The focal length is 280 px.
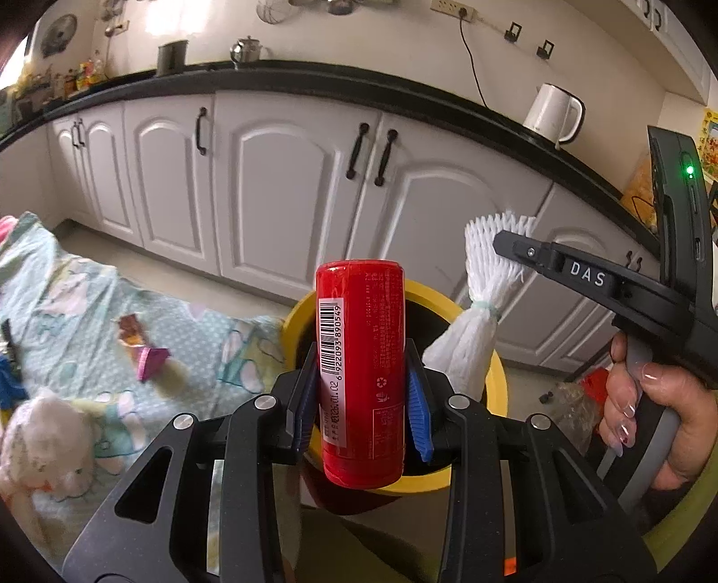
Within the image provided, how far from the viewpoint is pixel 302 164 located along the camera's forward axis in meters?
0.561

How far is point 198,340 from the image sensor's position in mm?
194

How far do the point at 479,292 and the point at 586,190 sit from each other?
52.7 centimetres

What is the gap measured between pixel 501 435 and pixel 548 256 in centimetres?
10.6

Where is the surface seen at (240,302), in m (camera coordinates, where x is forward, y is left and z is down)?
(0.911, 0.416, 0.060)

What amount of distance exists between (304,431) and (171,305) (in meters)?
0.217

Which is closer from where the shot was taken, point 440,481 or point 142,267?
point 440,481

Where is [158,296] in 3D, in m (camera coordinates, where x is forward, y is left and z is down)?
(0.223, 0.199, 0.011)

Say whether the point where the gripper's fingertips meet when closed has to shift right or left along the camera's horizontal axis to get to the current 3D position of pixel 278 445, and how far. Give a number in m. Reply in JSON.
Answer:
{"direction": "left", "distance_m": 0.022}

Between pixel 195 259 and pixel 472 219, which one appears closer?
pixel 472 219

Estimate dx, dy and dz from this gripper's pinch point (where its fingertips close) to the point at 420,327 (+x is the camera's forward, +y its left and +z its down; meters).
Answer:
(0.266, -0.091, 0.026)

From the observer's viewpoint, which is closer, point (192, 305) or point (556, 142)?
point (192, 305)

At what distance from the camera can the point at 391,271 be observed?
3.82 inches

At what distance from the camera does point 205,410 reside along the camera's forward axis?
15.6 centimetres

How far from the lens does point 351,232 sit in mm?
658

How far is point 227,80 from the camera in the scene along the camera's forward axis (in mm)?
425

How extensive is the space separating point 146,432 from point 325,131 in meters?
0.568

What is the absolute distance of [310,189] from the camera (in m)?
0.600

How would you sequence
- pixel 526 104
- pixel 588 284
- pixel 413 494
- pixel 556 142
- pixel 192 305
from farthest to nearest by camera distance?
1. pixel 526 104
2. pixel 556 142
3. pixel 192 305
4. pixel 413 494
5. pixel 588 284

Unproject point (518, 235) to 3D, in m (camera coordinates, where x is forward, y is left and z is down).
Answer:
(0.165, -0.110, -0.035)

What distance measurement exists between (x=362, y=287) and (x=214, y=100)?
66.4cm

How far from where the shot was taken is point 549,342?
2.525 ft

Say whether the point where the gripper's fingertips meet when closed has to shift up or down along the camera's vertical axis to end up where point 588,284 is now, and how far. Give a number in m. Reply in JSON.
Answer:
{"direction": "up", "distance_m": 0.035}

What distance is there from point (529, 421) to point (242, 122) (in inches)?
26.82

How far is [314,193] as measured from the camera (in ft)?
1.981

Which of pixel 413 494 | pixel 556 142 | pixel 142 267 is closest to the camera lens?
pixel 413 494

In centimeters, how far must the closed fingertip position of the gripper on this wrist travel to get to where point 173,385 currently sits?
14.6
